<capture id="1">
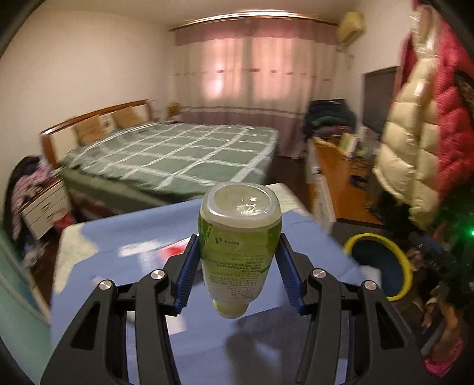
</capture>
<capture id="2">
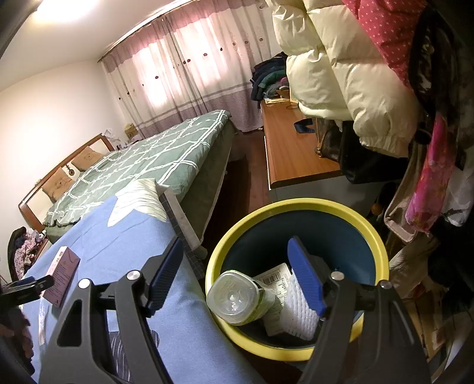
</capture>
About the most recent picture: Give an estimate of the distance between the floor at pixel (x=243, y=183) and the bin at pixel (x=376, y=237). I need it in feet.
roughly 5.4 feet
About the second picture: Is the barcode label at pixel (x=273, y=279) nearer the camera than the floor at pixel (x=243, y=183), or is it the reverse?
The nearer one is the barcode label.
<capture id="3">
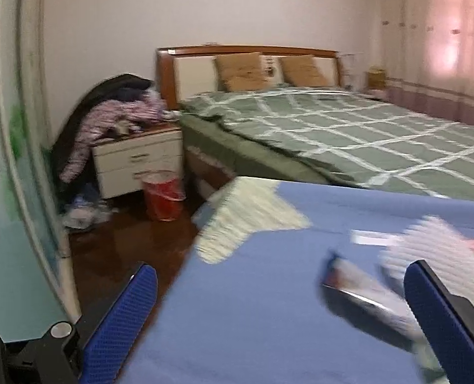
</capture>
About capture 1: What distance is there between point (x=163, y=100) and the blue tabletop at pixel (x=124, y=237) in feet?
~11.0 feet
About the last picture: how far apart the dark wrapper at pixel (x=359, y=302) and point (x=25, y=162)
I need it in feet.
roughly 4.4 feet
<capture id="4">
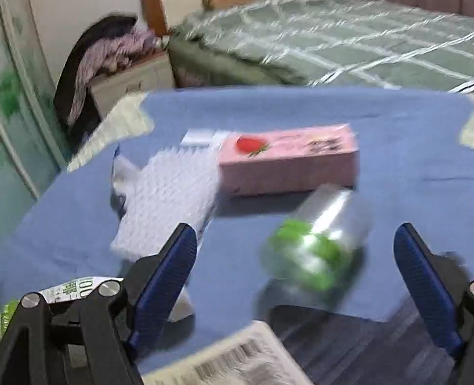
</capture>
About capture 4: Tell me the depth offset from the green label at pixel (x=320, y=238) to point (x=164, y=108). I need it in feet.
The gap is 0.9 feet.
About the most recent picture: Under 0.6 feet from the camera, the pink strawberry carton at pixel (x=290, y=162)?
No.
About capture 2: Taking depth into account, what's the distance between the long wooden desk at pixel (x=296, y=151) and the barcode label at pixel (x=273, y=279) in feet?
My estimate is 1.7 feet.
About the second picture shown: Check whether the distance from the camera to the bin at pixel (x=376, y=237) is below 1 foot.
Yes.
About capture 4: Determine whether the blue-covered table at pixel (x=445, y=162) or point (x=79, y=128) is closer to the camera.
The blue-covered table at pixel (x=445, y=162) is nearer the lens.
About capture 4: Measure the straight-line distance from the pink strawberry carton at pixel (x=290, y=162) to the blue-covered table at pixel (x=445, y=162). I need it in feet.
0.5 feet or so.
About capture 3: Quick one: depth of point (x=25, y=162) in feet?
3.5 feet or so.
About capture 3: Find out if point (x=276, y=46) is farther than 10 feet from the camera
No.
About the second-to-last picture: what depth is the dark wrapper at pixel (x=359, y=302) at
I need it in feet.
It's about 0.8 feet away.
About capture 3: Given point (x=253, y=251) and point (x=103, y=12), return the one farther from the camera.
Point (x=103, y=12) lies farther out.
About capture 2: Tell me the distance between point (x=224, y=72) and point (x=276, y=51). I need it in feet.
It's about 2.9 feet.
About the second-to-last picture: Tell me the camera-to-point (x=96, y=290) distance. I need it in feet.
I'd estimate 4.3 feet.
